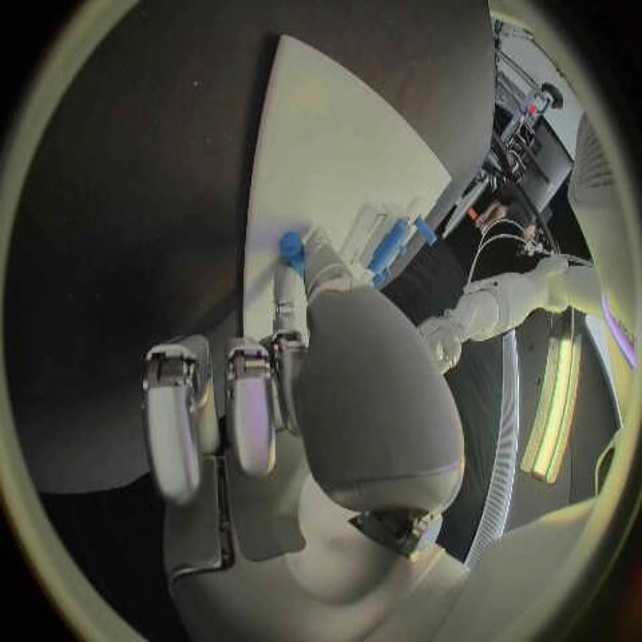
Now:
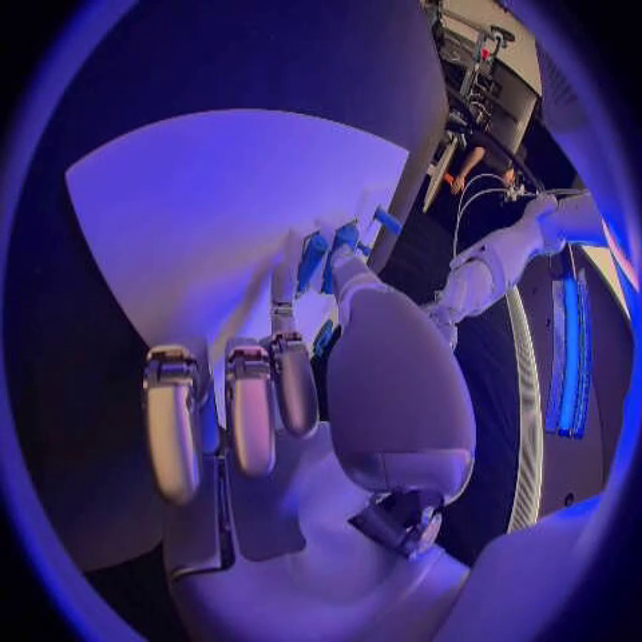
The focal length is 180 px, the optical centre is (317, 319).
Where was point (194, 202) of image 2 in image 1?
[334, 141]
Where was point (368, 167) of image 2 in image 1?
[424, 179]
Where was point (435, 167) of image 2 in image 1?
[462, 199]
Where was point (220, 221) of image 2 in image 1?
[339, 167]
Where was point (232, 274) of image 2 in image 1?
[324, 216]
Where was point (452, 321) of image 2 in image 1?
[458, 339]
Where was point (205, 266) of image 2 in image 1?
[314, 196]
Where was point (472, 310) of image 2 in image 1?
[477, 335]
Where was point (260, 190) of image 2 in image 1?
[367, 160]
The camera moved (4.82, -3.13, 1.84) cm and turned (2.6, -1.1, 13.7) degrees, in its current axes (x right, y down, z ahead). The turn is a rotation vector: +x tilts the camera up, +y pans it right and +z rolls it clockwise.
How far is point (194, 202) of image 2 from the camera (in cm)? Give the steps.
Match in image 1: (334, 141)
Lens distortion: too large to triangulate
Estimated depth ≈ 6.4 cm
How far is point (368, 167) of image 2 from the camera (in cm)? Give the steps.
Match in image 1: (424, 179)
Lens distortion: too large to triangulate
Estimated depth ≈ 16.8 cm
